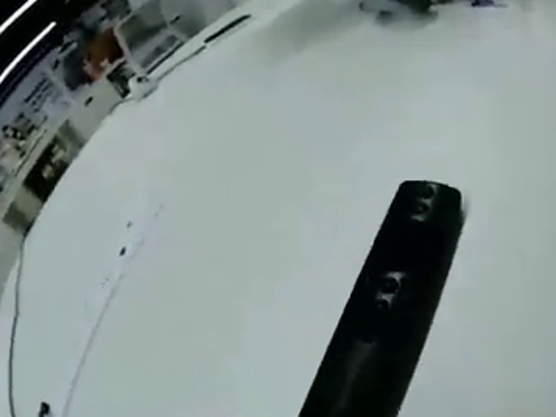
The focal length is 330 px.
### Which sits closer to the camera, point [225, 378] or point [136, 42], in this frame?
Point [225, 378]

### Judging from the image, how far is point [136, 42] from point [422, 397]? No need to be exact. Don't use digits.
Two hundred fifty-five centimetres

### Say the depth of point [491, 167]. No need to be exact. Don't use digits.
Seventeen centimetres

